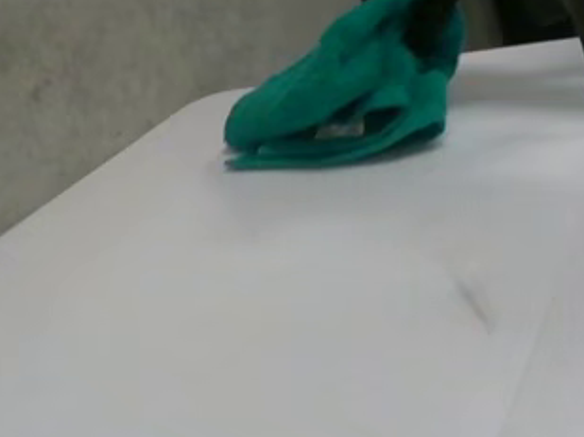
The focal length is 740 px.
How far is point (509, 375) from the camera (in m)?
0.33
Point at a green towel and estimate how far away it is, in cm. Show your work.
Location: (360, 99)
Endpoints: (328, 29), (364, 157)
Size in pixels = √((364 - 328)² + (157 - 29)²) = 133 px
True size ≈ 11.5 cm
Distance from the camera = focal length · true size / size in pixels = 740 · 11.5 / 133 = 64.0 cm
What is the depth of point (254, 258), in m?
0.51
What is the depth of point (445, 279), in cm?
41.1
